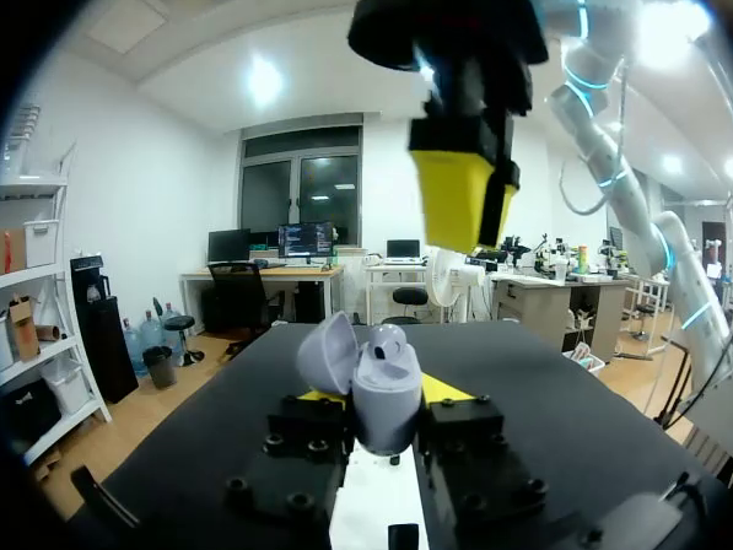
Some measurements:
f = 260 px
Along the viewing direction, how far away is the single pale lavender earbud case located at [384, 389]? 80 millimetres
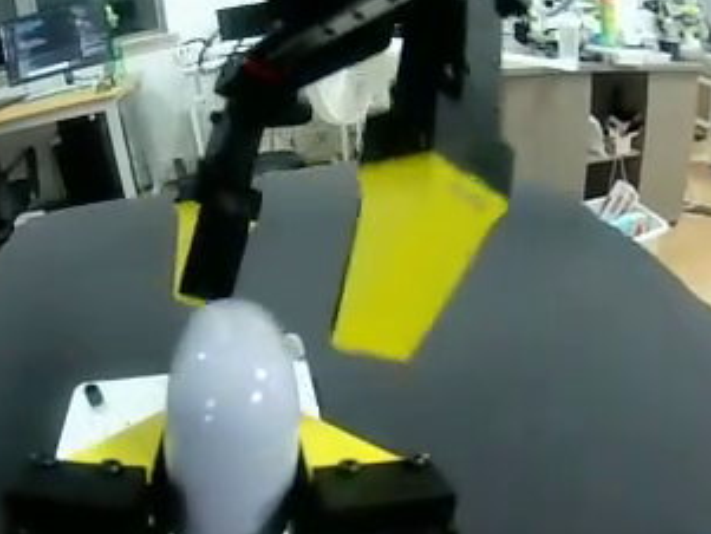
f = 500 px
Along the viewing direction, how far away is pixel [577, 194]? 1652 millimetres
